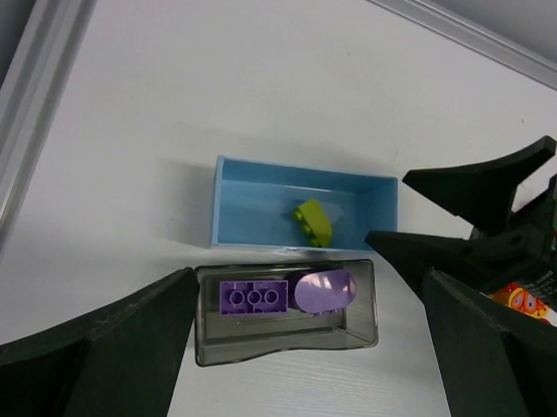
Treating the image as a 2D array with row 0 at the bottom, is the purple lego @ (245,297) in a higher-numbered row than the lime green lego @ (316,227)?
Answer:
no
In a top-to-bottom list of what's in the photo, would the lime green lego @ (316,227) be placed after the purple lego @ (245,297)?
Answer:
no
